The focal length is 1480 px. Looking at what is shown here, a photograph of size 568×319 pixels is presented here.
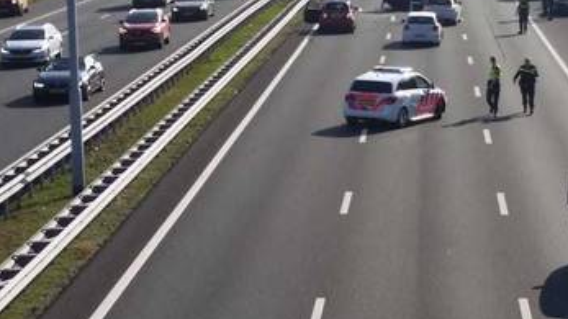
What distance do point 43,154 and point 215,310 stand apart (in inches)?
504

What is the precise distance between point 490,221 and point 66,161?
10523 mm

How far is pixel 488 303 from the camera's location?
900 inches

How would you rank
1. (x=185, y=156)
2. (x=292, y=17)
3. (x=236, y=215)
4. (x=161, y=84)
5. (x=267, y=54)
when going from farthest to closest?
1. (x=292, y=17)
2. (x=267, y=54)
3. (x=161, y=84)
4. (x=185, y=156)
5. (x=236, y=215)

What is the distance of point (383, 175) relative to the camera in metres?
33.9

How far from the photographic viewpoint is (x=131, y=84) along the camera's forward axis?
156 ft

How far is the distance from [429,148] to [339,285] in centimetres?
1426

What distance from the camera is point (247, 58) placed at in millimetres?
54039

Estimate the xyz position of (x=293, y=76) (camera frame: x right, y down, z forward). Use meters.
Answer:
(0.35, -2.93, 51.92)

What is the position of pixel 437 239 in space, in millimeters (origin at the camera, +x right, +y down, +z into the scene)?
(2855, 1491, 27305)

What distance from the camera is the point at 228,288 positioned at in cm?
2398

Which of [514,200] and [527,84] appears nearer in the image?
[514,200]

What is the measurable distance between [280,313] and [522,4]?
143ft

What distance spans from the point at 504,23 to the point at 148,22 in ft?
61.6

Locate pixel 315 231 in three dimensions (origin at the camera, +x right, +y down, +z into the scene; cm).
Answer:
(59, 137, 2808)

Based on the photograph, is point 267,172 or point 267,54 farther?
point 267,54

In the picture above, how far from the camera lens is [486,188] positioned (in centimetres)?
3209

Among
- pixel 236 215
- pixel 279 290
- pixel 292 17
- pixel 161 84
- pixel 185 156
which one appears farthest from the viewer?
pixel 292 17

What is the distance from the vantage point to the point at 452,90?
48300mm

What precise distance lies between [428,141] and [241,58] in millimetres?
15428

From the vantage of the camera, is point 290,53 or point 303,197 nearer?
point 303,197

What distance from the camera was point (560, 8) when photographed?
71.7 m

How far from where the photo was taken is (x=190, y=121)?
4087 cm
